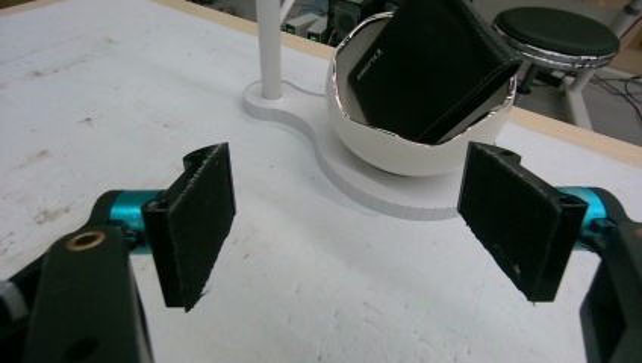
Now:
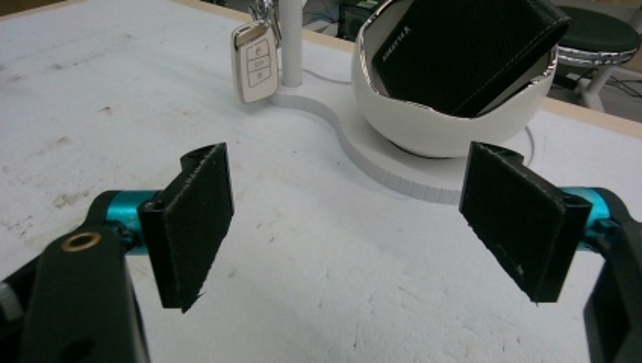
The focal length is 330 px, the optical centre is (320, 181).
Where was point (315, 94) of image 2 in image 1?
[294, 107]
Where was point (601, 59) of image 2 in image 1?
[581, 63]
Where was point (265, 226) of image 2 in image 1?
[241, 242]
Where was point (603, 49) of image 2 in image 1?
[582, 53]
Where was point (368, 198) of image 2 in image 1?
[340, 214]
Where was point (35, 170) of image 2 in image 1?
[16, 184]
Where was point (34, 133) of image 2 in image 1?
[14, 146]
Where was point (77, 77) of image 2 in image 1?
[58, 86]
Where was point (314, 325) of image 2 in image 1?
[282, 340]
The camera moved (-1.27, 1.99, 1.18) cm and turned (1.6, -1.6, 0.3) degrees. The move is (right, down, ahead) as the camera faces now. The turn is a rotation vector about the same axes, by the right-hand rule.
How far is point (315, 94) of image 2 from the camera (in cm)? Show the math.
In image 1: (294, 107)
Lens distortion: small
Corrected for the turn = (294, 107) rotated by (-1.6, 1.6, -0.3) degrees = (303, 117)
Disparity in y = 117 - 94 = 23 px
Pixels from centre = 117 - 181 = -64 px
Depth = (focal length * move down - pixels from centre * move ahead) / disparity = (330 * 1.99 - (-64) * 1.18) / 23 = (656.7 - (-75.52)) / 23 = 732.22 / 23 = 31.8 cm
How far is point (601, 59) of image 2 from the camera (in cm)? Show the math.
In image 1: (581, 63)
Lens distortion: small
Corrected for the turn = (581, 63) rotated by (-1.6, 1.6, -0.3) degrees = (593, 69)
Disparity in y = 69 - 59 = 10 px
Pixels from centre = 69 - 181 = -112 px
Depth = (focal length * move down - pixels from centre * move ahead) / disparity = (330 * 1.99 - (-112) * 1.18) / 10 = (656.7 - (-132.16)) / 10 = 788.86 / 10 = 78.9 cm
